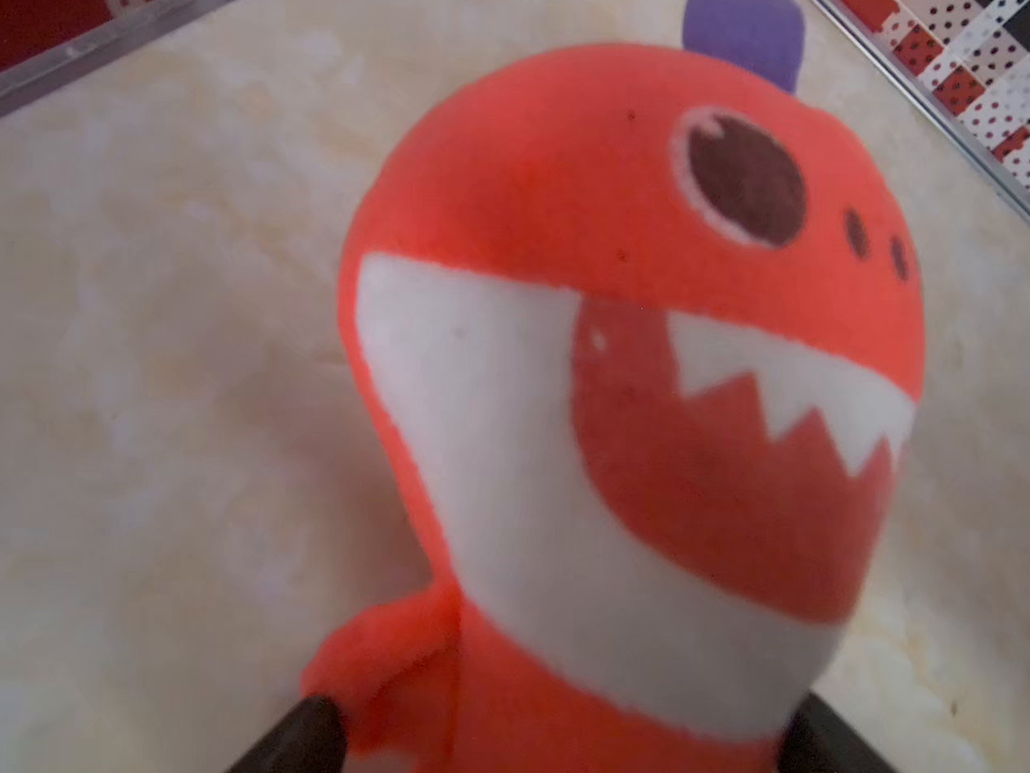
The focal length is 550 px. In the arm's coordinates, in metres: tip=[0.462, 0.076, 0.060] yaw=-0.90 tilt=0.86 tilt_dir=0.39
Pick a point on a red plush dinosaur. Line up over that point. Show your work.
Red plush dinosaur: at (612, 350)
Going straight down, the gripper lands at: (494, 691)
Offset right in the image ≈ -0.005 m (measured in the arm's xy plane; from this camera angle, the point appears right of the landing spot)
Offset up in the image ≈ 0.047 m
Image right, in the arm's axes = (cos(yaw), sin(yaw)) = (cos(-0.90), sin(-0.90)) = (0.622, -0.783)
Image up, in the arm's axes = (-sin(yaw), cos(yaw)) = (0.783, 0.622)
Move = offset right × image right + offset up × image up = -0.005 × (0.622, -0.783) + 0.047 × (0.783, 0.622) = (0.034, 0.033) m
Target = tip + move = (0.462, 0.076) + (0.034, 0.033) = (0.496, 0.109) m
Length of the move = √(0.034² + 0.033²) = 0.047 m
Lined up already (within 0.02 m)? 0.047 ≥ 0.02, so no
